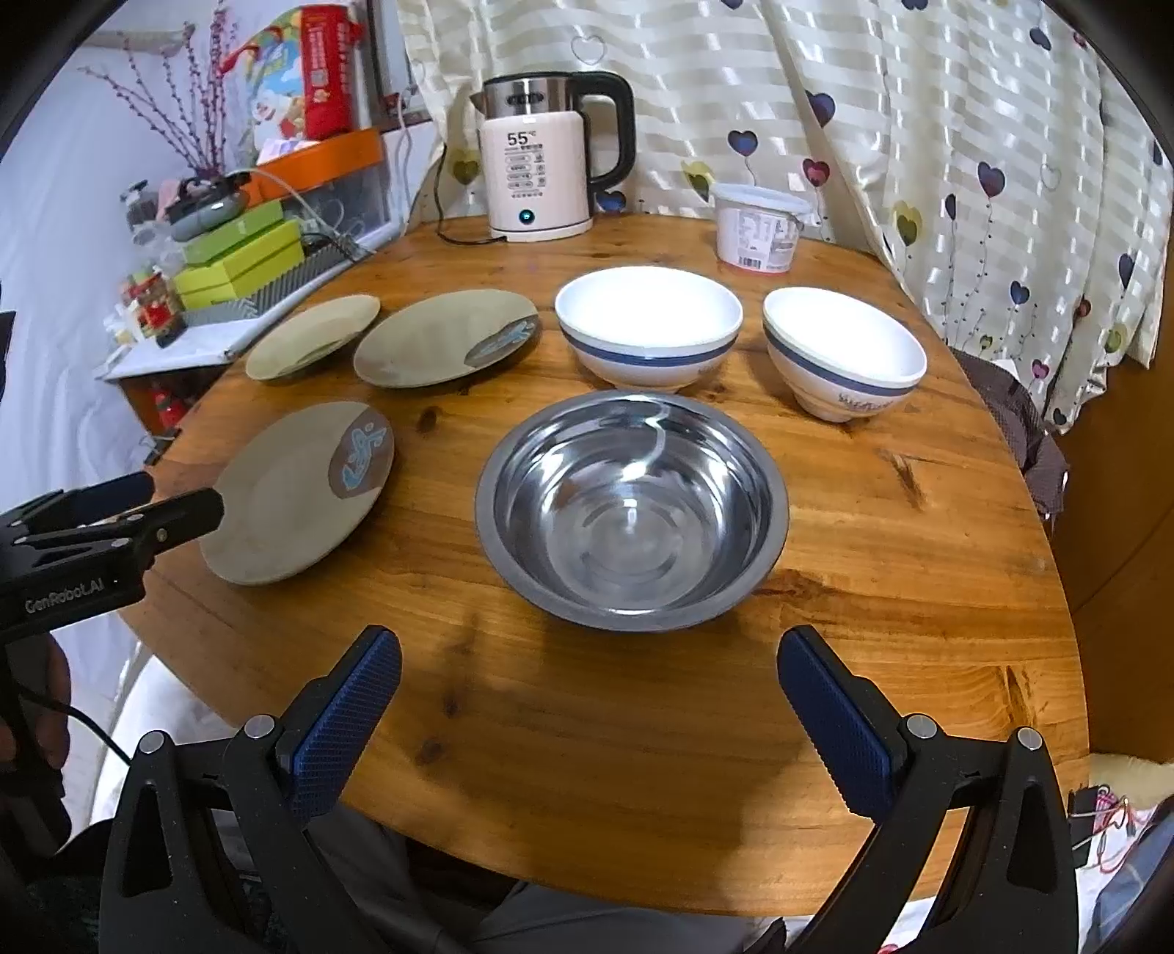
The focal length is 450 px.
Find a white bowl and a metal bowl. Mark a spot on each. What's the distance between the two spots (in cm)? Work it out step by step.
White bowl: at (862, 372), depth ≈ 20.2 cm
Metal bowl: at (629, 511), depth ≈ 22.2 cm
Offset in the image plane ≈ 14.6 cm
Depth offset = 22.2 − 20.2 = 2.0 cm
Distance = √(offset in the image plane² + depth offset²) = √(14.6² + 2.0²) = 14.7 cm
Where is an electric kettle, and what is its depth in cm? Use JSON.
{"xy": [536, 133], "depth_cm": 40.9}
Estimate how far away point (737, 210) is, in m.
0.383
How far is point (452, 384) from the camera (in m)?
0.307
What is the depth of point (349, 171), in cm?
55.5
